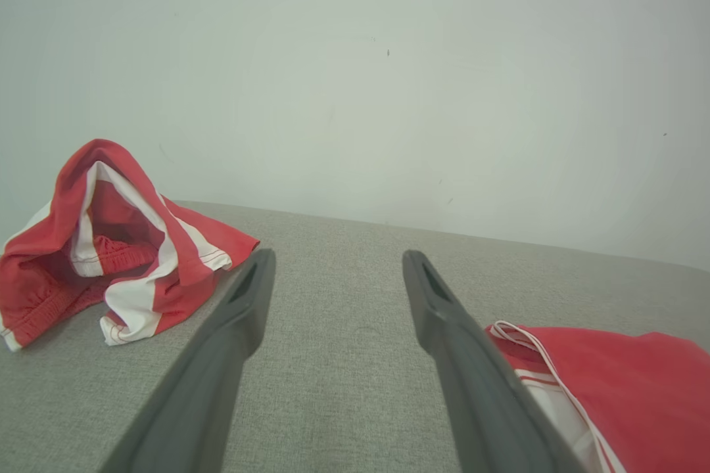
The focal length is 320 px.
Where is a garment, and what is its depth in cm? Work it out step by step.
Pixel: (114, 247)
Endpoints: (32, 218), (173, 324)
Apparent size = sqrt((173 - 32)^2 + (324 - 218)^2) = 176 px
True size: about 12.9 cm
Depth = focal length * true size / apparent size = 320 * 12.9 / 176 = 23.5 cm
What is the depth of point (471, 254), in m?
0.418
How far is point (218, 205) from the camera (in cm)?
50.0
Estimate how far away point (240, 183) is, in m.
0.652
